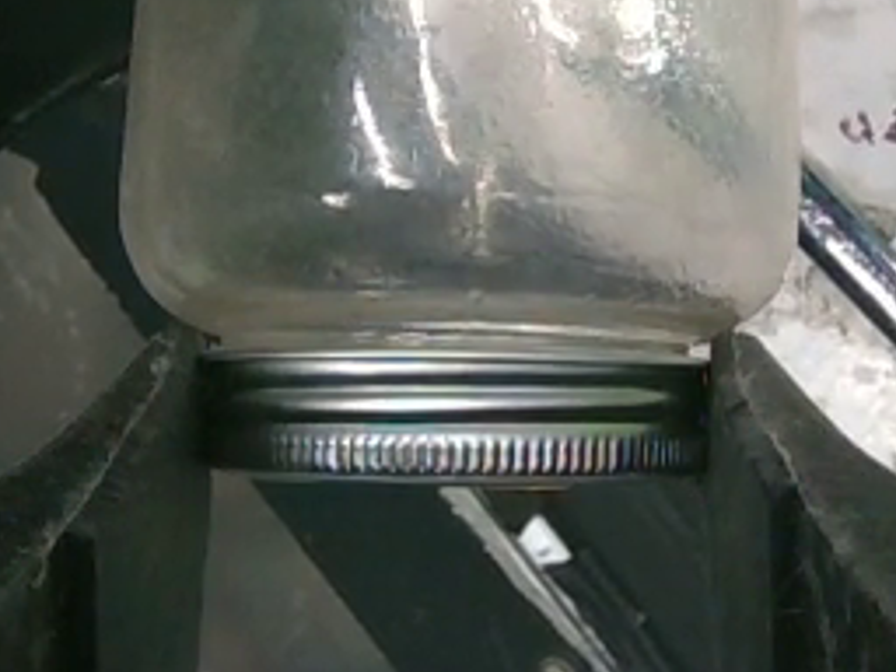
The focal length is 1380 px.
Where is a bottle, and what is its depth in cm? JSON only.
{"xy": [460, 176], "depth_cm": 13.2}
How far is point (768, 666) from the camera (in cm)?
9.5
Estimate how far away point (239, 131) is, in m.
0.14
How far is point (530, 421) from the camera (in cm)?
12.7
